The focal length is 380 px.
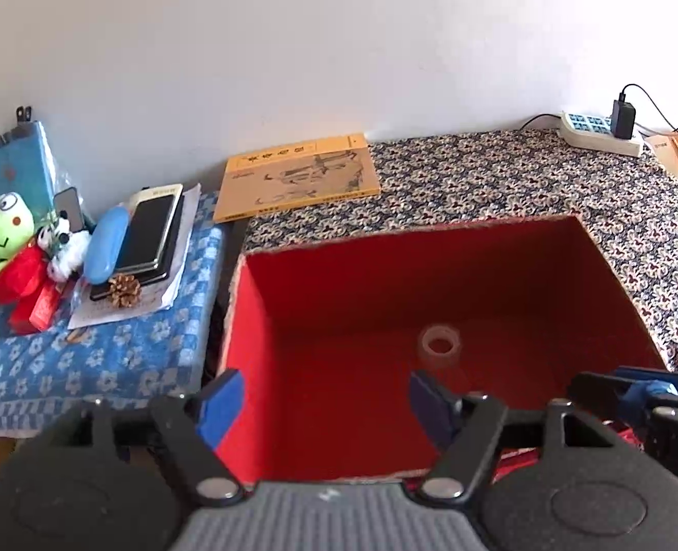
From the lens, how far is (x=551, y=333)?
332 millimetres

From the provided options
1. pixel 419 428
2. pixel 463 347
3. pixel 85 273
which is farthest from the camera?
pixel 85 273

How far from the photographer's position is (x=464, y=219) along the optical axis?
47.6 cm

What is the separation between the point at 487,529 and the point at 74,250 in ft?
2.02

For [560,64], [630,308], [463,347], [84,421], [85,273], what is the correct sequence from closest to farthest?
[84,421] < [630,308] < [463,347] < [85,273] < [560,64]

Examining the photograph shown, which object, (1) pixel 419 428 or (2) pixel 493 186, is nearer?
(1) pixel 419 428

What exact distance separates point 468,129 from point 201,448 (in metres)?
0.69

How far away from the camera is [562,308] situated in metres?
0.32

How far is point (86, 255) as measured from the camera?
48.6 centimetres

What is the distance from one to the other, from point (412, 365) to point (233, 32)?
0.54 m

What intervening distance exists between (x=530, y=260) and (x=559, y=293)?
0.178ft

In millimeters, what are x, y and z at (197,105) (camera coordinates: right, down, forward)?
(-238, -290, 574)

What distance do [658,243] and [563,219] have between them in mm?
284

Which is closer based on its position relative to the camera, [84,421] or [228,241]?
[84,421]

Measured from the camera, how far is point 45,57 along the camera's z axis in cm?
44.6

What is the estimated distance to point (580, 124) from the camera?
561 millimetres

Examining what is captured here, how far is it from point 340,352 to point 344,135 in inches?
16.69

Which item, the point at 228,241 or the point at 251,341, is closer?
the point at 251,341

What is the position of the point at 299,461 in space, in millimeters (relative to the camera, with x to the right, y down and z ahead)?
(-32, 155, 293)

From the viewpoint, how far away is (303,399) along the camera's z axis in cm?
33.3

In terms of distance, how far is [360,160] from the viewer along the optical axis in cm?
58.3

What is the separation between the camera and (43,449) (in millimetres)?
56

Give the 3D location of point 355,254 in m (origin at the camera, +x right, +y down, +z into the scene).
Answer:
(0.013, -0.017, 0.296)
